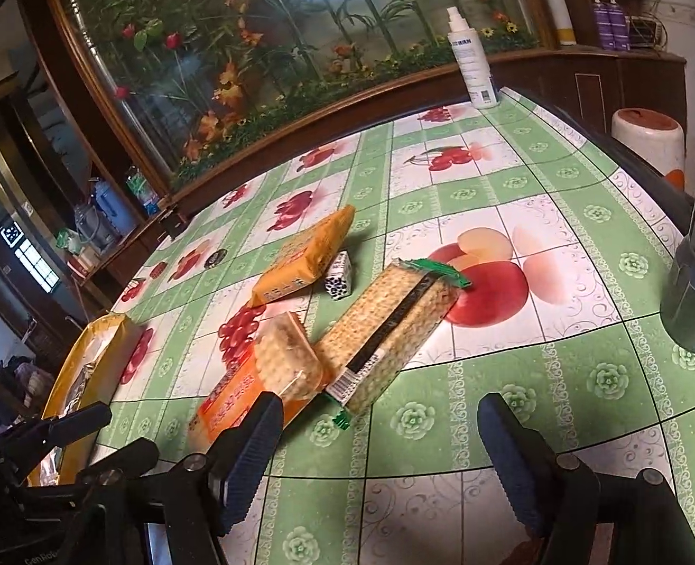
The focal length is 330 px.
[INFO] Euclidean distance the white spray bottle at (470, 66) to pixel (340, 472) (cm): 51.4
[INFO] sensor-to-pixel (247, 187) distance (cm): 62.3
[INFO] the white spray bottle at (470, 66) distance from lens (cm): 38.0
[INFO] more remote of pixel (615, 399) and pixel (393, 268): pixel (393, 268)
[INFO] range pixel (615, 399) to pixel (622, 220) (cm): 14.0
[INFO] camera depth of pixel (621, 420) (cm): 9.4
[INFO] pixel (340, 472) distance from lens (cm): 14.2
[INFO] depth reading for pixel (622, 220) (cm): 16.6
